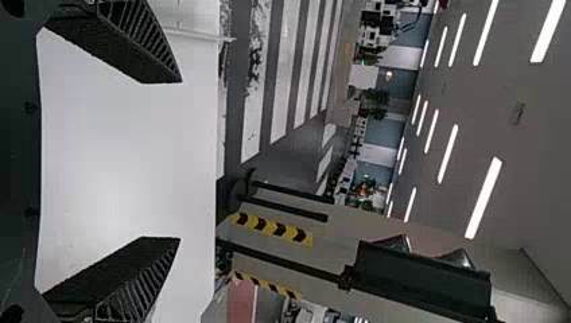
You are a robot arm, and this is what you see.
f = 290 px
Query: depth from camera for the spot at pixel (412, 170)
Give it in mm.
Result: 9544 mm
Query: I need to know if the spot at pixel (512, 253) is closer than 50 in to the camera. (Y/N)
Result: N
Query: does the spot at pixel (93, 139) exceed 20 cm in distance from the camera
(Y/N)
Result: Y
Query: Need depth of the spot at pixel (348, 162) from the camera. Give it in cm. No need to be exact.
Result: 1333 cm
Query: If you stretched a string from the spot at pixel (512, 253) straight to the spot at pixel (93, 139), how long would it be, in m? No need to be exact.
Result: 3.37 m
